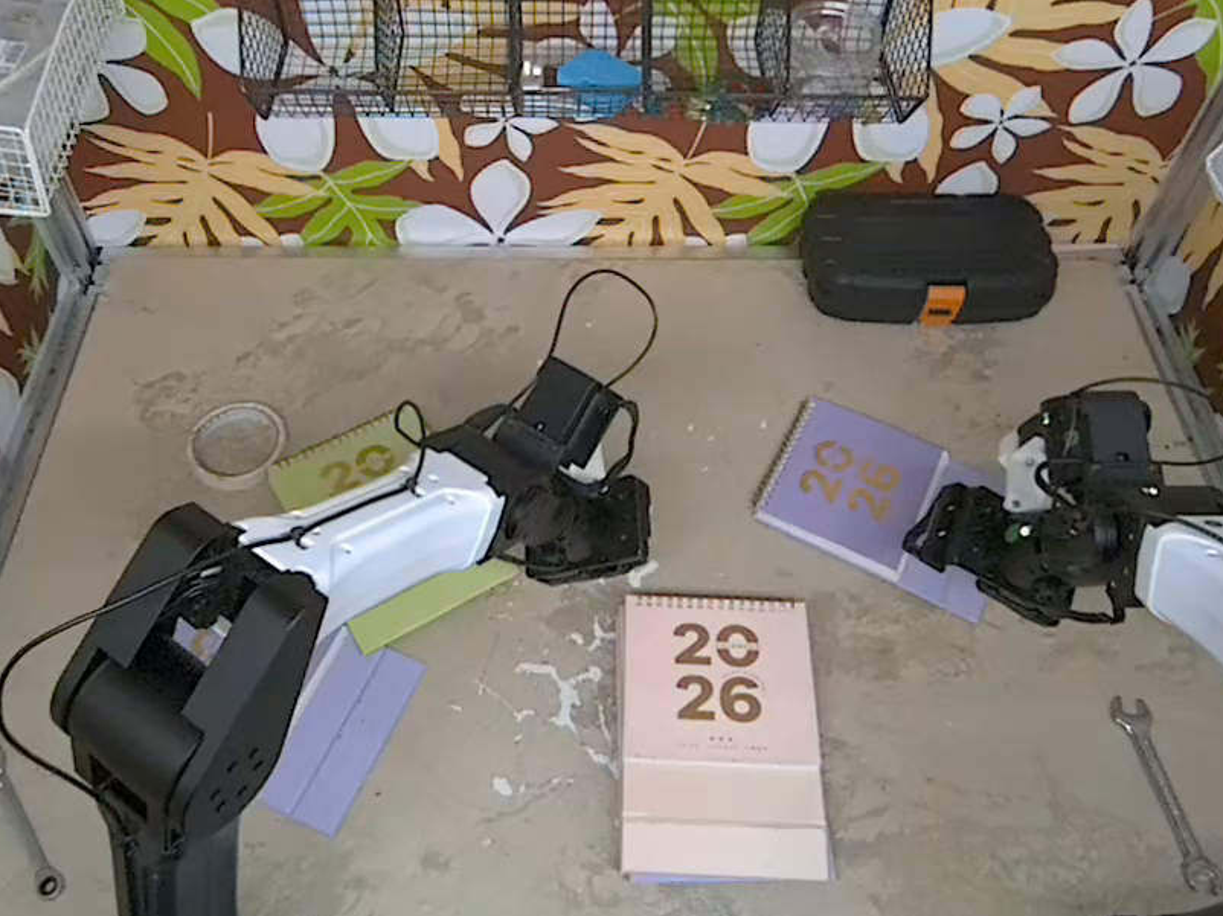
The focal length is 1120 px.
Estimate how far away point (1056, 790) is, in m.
0.873
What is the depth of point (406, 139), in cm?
116.9
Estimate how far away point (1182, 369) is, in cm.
119.4
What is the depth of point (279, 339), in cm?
116.4
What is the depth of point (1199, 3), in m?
1.032
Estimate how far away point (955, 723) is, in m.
0.910
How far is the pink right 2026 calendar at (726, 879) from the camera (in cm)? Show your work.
Endpoints: (625, 877), (828, 881)
True size ≈ 14.9 cm
Size in the image = sqrt((828 - 625)^2 + (881 - 877)^2) = 203 px
Distance = focal length * true size / size in the image = 1120 * 14.9 / 203 = 82.2 cm
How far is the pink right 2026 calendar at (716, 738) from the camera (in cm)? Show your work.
Endpoints: (706, 590), (727, 885)
True size ≈ 22.1 cm
Size in the image = sqrt((727 - 706)^2 + (885 - 590)^2) = 296 px
Distance = focal length * true size / size in the image = 1120 * 22.1 / 296 = 83.6 cm
